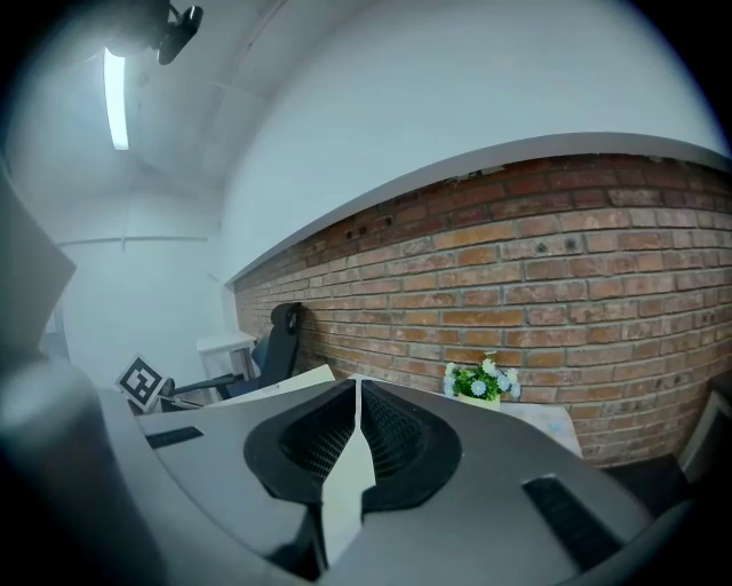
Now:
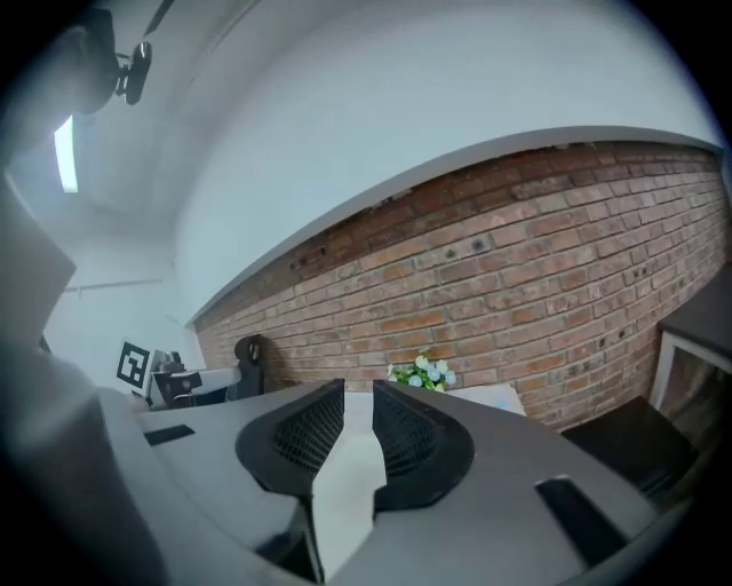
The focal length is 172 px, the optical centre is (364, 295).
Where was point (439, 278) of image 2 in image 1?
[525, 273]
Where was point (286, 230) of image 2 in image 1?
[354, 190]
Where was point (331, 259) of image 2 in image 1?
[397, 231]
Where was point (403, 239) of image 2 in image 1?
[489, 221]
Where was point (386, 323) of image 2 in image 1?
[451, 314]
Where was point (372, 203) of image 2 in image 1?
[456, 174]
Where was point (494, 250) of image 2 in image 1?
[586, 254]
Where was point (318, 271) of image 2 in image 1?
[379, 243]
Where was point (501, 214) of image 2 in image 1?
[596, 216]
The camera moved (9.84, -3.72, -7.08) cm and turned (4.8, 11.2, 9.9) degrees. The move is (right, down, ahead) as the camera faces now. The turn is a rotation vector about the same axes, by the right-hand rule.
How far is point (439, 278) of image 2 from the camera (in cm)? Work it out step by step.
In image 1: (525, 273)
Lens distortion: too large to triangulate
Depth by eye ~ 51.1 cm
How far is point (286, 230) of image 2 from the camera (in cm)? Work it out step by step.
In image 1: (354, 190)
Lens distortion: too large to triangulate
Depth by eye ~ 57.9 cm
